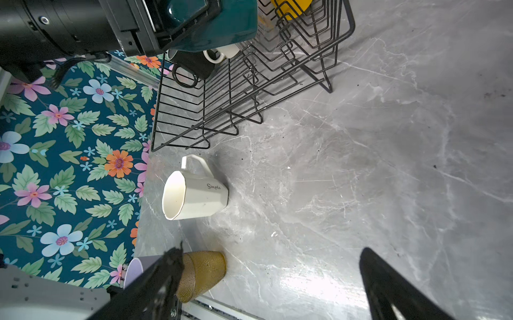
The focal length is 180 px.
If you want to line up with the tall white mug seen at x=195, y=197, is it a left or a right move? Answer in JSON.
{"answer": "left"}

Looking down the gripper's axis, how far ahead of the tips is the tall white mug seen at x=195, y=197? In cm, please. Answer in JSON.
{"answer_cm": 19.8}

